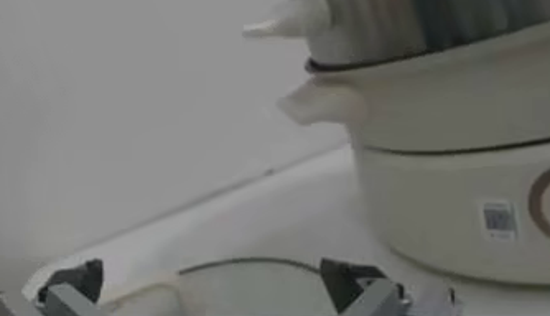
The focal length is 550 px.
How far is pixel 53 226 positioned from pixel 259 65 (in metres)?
0.330

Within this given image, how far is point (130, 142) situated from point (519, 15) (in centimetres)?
48.8

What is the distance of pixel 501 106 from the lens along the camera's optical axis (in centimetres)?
28.9

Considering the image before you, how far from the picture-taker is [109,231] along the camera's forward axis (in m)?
0.678

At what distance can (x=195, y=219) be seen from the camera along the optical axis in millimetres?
638

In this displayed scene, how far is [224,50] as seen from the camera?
66.1 cm

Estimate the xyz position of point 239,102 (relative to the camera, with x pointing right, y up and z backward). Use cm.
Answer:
(-4.6, 6.9, -68.0)

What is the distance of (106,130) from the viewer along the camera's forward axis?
2.128ft

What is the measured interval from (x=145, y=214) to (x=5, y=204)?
6.98 inches

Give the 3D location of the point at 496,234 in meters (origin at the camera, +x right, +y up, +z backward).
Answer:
(0.115, -0.040, -0.312)

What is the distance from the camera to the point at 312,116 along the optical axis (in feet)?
1.154

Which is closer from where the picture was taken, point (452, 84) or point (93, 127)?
point (452, 84)

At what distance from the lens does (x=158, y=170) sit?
675mm

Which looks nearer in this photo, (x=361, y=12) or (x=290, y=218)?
(x=361, y=12)

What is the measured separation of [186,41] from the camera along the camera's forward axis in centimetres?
64.8

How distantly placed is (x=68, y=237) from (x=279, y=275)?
0.356 metres

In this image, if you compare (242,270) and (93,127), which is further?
(93,127)

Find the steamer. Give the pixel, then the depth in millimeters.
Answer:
(526, 48), 275 millimeters
